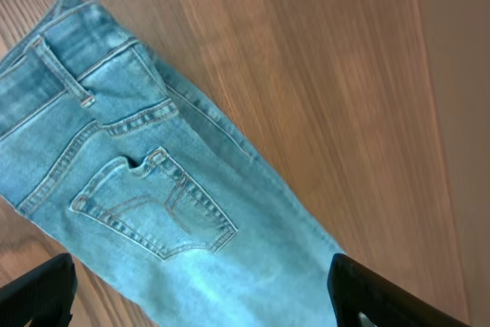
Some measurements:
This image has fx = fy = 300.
The fingertips will meet the waistband after a gripper-frame move of 4.6in left, 1.7in up and 7.6in forward.
The forward offset of the stitched back pocket from the gripper's fingertips along the gripper's pointing direction is 7.1in.
The side-to-side move that centers the gripper on the stitched back pocket is 2.3in left.
